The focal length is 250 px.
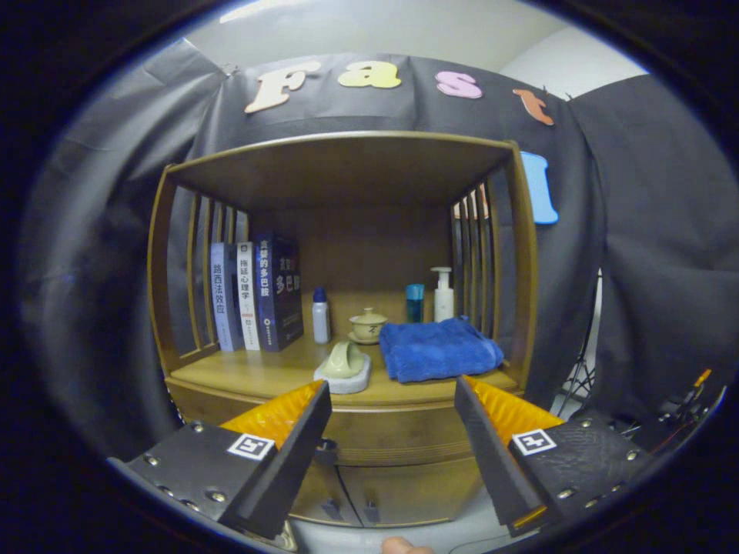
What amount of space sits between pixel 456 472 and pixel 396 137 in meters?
0.609

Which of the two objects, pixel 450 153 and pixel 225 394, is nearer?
pixel 225 394

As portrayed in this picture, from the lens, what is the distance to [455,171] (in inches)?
16.38

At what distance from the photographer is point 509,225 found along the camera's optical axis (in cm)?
70.8

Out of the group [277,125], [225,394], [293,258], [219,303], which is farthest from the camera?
[277,125]

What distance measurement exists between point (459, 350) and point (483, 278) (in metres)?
0.174

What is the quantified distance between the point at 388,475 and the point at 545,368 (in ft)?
2.628

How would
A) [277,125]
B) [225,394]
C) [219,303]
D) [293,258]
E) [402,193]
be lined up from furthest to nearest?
[277,125] > [293,258] > [402,193] > [219,303] > [225,394]

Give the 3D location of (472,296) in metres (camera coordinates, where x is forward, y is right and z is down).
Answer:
(0.496, 0.215, 0.046)

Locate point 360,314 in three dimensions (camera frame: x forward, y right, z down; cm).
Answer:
(65.9, -2.4, 11.3)

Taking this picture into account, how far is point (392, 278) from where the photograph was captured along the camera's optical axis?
0.659 metres

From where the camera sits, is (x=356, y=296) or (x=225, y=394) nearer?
(x=225, y=394)

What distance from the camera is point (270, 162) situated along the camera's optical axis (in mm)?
367

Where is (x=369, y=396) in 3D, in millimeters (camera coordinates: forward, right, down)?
(304, -3, 184)

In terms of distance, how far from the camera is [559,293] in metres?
0.715

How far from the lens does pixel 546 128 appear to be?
71.2 centimetres

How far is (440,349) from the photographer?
0.350 meters

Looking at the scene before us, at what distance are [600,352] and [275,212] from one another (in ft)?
4.660

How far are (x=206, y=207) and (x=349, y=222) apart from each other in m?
0.376

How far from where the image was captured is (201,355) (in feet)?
1.318

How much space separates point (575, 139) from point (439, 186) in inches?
40.47

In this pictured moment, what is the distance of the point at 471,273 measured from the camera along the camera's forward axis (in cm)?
52.1
